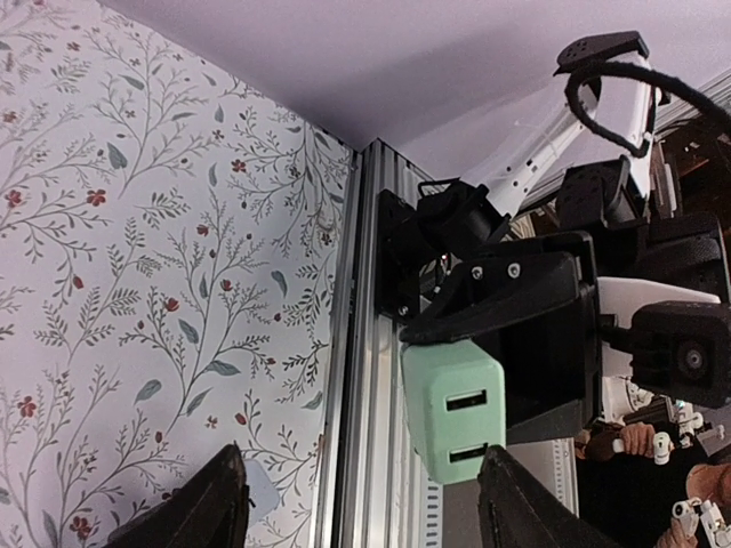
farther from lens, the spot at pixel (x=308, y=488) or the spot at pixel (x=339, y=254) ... the spot at pixel (x=339, y=254)
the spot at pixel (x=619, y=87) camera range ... 30.2 cm
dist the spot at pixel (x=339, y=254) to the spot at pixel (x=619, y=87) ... 35.9 cm
